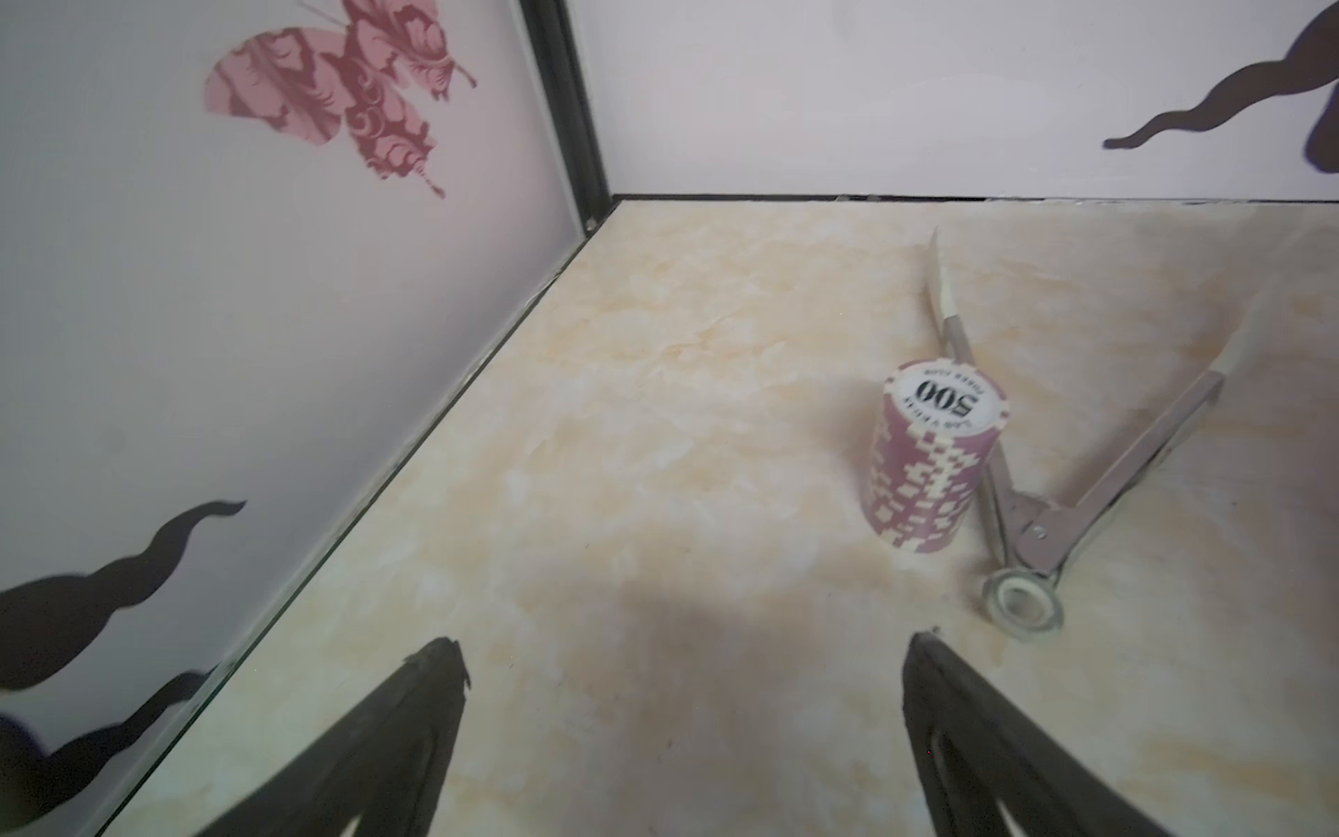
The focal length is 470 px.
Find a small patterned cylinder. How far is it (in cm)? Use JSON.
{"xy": [946, 408], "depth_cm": 16.4}
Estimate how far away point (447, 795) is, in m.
0.164
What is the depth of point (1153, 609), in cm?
17.1
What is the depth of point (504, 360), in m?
0.330
